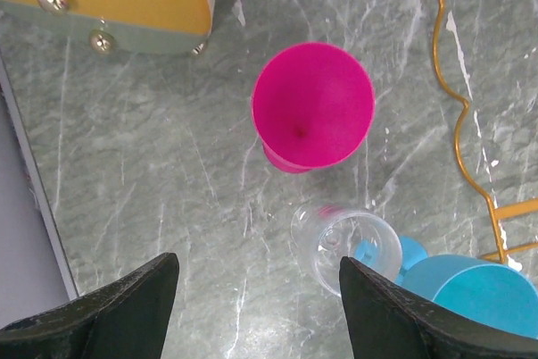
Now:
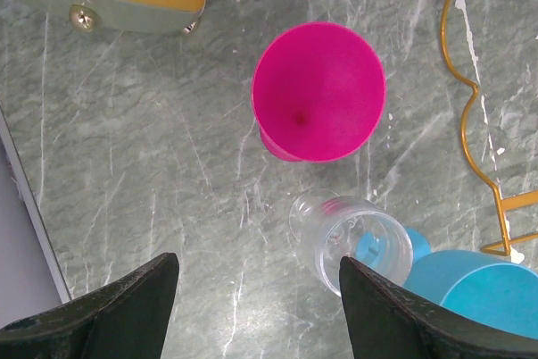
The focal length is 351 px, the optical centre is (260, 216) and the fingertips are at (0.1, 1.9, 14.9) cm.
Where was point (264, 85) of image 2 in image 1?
[264, 100]
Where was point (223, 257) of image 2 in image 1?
[227, 265]
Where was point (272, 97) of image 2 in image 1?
[272, 111]
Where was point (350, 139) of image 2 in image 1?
[344, 147]
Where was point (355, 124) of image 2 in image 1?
[349, 134]
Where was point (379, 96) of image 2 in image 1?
[369, 107]
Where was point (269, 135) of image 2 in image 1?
[269, 145]
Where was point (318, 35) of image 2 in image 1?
[311, 54]
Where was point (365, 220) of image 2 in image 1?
[361, 226]
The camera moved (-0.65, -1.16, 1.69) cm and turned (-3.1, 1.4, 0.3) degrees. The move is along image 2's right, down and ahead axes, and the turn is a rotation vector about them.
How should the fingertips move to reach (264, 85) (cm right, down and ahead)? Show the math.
Same point in image 1: (264, 100)
Lens distortion: small
With the camera's turn undone = (264, 100) rotated by (3.1, -1.4, -0.3) degrees = (255, 79)
Parallax in x = 255 − 264 = -9 px, too small to triangulate
Estimated depth ≈ 23.7 cm
Right of the camera = (x − centre x) × depth / focal length = (264 − 260) × 23.7 / 351 = 0.3 cm
Down from the camera = (y − centre y) × depth / focal length = (85 − 216) × 23.7 / 351 = -8.8 cm
From the fingertips = (right, down, depth) − fingertips = (0.3, -8.8, 23.7) − (0.1, 1.9, 14.9) = (0.2, -10.7, 8.8) cm
Would closing now pinch that exact spot? no
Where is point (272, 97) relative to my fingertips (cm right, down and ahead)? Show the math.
Same point in image 1: (272, 111)
Lens distortion: small
With the camera's turn undone = (272, 111) rotated by (3.1, -1.4, -0.3) degrees = (263, 90)
Parallax in x = 263 − 272 = -9 px, too small to triangulate
Estimated depth ≈ 26.5 cm
Right of the camera = (x − centre x) × depth / focal length = (272 − 260) × 26.5 / 351 = 0.9 cm
Down from the camera = (y − centre y) × depth / focal length = (97 − 216) × 26.5 / 351 = -9.0 cm
From the fingertips = (right, down, depth) − fingertips = (0.9, -9.0, 26.5) − (0.1, 1.9, 14.9) = (0.8, -10.9, 11.6) cm
Would closing now pinch that exact spot? no
